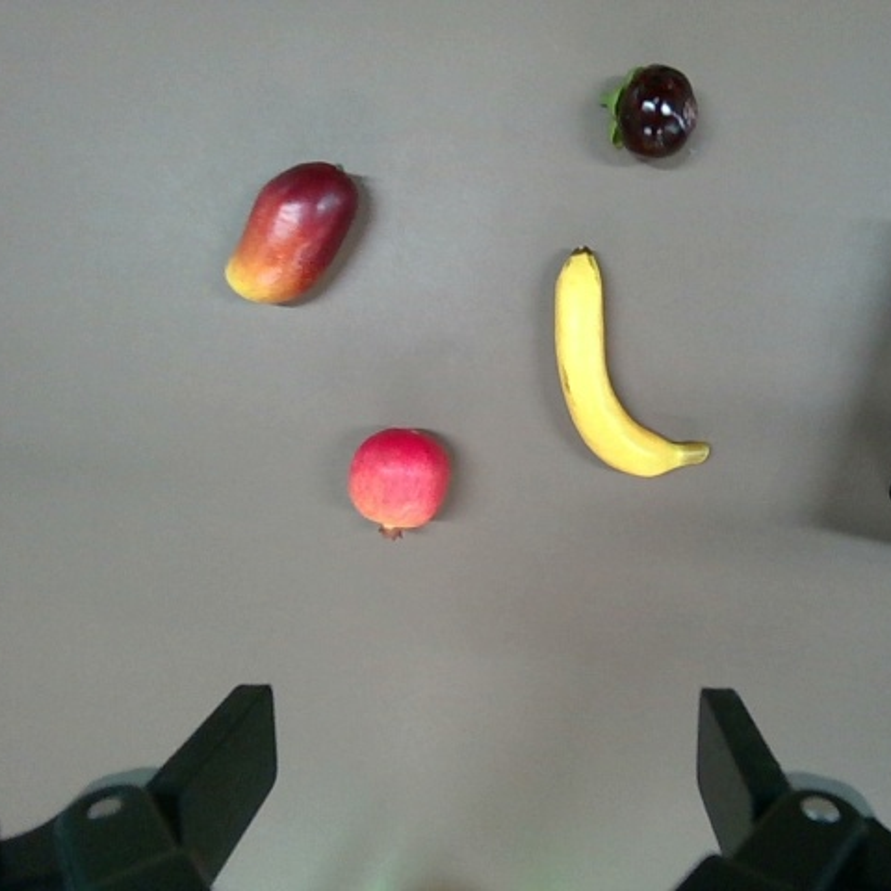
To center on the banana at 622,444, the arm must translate right.
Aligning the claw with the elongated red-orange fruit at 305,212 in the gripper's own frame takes 0.152 m to the left and 0.204 m up.
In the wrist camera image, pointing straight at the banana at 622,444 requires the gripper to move up.
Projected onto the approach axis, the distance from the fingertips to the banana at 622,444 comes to 0.397 m.
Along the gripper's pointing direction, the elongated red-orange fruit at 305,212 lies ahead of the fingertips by 0.369 m.
